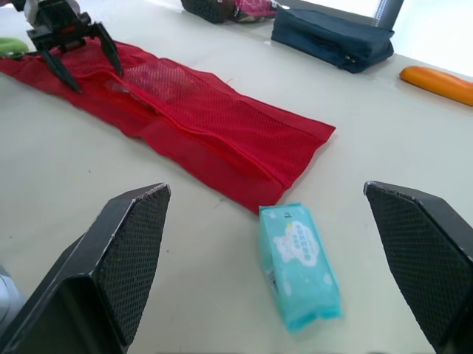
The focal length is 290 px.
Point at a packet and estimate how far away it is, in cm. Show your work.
Position in the image: (300, 265)
Endpoints: (273, 206), (317, 319)
Size in the image = sqrt((317 - 273)^2 + (319 - 206)^2) = 121 px
Physical size ≈ 9.2 cm
Depth = focal length * physical size / size in the image = 290 * 9.2 / 121 = 22.0 cm
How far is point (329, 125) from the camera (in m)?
0.37
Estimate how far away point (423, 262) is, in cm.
7.1
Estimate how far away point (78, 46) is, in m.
0.43
